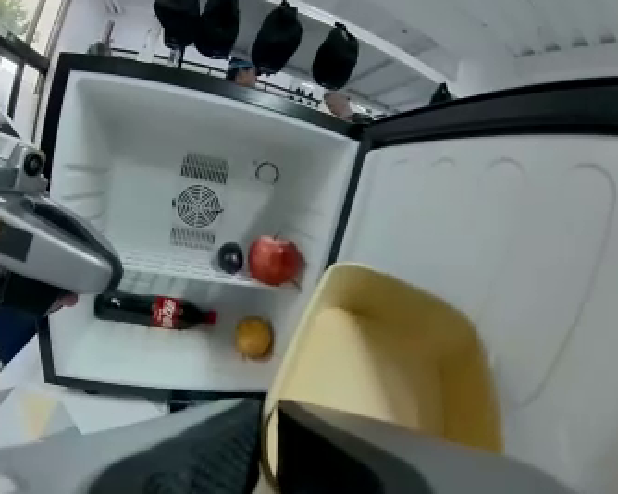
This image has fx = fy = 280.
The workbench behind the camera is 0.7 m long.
<question>What distance is the surface at x=43, y=311 from the camera at in cm? Leave out the unit.</question>
<answer>14.2</answer>
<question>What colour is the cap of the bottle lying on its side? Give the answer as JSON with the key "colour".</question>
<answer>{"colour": "red"}</answer>
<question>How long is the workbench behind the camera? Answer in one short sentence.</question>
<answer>The workbench is 0.7 m long.</answer>
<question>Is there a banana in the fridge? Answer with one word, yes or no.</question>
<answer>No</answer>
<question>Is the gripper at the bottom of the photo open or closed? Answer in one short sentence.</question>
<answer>The gripper is closed.</answer>
<question>How far from the camera would you say the container at x=389, y=354 is in cm? Leave out the unit.</question>
<answer>19.1</answer>
